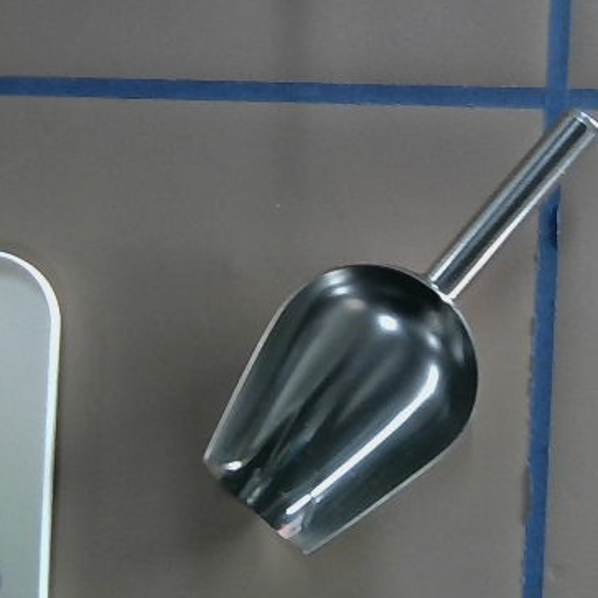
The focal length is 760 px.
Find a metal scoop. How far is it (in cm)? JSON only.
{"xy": [358, 384], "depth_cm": 34.8}
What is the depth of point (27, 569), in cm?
39.0
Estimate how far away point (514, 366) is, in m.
0.370
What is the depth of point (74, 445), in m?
0.390
